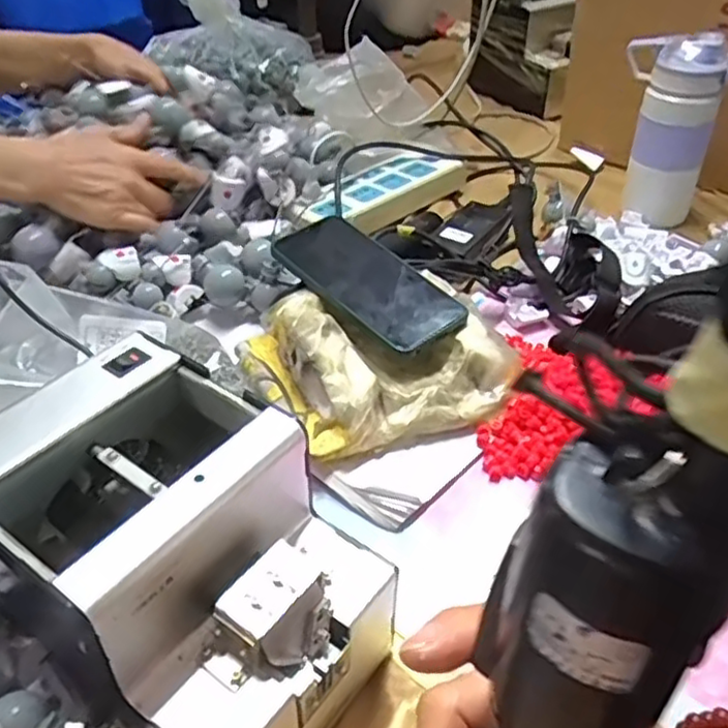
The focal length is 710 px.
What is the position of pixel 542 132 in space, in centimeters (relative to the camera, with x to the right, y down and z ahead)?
(28.9, -37.5, 114.7)

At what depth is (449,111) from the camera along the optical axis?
981 mm

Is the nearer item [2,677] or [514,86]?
[2,677]

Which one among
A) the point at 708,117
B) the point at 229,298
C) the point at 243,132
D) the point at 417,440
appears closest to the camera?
the point at 417,440

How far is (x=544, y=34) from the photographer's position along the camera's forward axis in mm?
1237

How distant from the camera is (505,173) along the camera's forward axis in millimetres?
915

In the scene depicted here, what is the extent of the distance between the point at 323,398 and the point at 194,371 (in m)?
0.148

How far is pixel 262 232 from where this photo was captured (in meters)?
0.693

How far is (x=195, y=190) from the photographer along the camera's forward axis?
2.425 ft

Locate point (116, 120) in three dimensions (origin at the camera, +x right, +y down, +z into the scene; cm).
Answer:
(-27.1, -26.6, 77.2)

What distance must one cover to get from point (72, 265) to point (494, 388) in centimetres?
41.0

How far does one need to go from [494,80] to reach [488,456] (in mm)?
936

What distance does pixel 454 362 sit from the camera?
0.548m

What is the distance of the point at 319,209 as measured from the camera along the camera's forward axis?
2.573 ft

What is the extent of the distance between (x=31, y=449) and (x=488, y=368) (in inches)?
13.13

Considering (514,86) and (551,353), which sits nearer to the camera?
(551,353)

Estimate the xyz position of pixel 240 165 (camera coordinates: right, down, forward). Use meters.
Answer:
(-0.134, -0.214, 0.765)

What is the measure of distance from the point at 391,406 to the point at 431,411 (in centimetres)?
3.0

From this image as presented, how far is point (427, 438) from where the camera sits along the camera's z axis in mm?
522

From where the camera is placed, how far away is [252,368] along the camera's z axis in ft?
1.850

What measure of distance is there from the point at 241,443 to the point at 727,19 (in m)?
0.919

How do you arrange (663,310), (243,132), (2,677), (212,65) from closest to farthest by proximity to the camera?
(2,677) → (663,310) → (243,132) → (212,65)

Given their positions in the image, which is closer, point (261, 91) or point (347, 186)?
point (347, 186)
